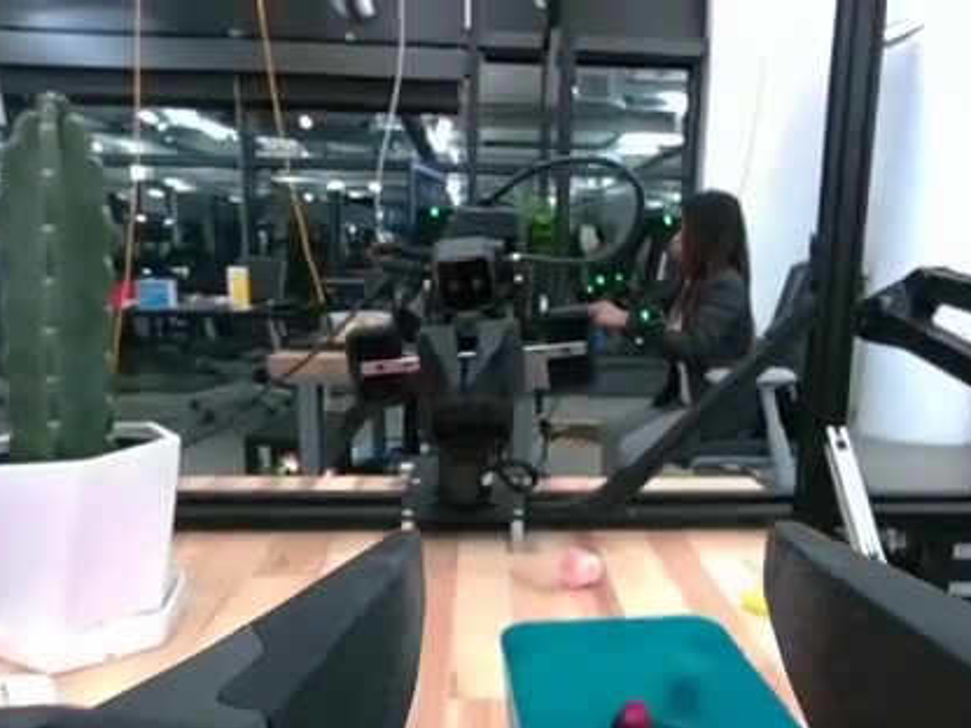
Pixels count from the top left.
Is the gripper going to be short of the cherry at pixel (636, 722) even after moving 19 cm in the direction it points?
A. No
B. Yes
B
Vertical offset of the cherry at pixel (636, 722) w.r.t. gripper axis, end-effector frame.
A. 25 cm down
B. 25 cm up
A
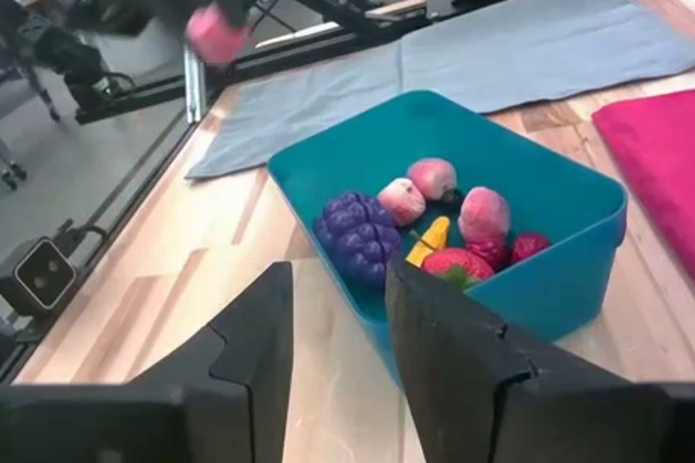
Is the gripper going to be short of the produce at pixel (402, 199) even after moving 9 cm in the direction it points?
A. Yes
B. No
A
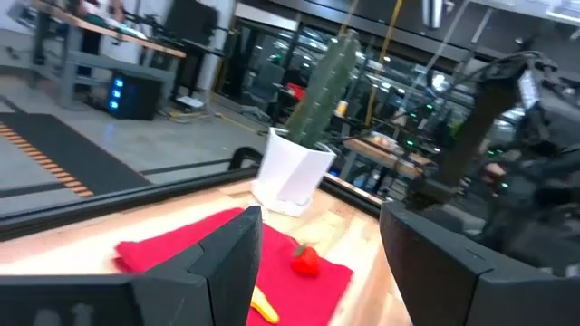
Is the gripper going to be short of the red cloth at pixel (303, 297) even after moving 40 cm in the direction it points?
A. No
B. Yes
A
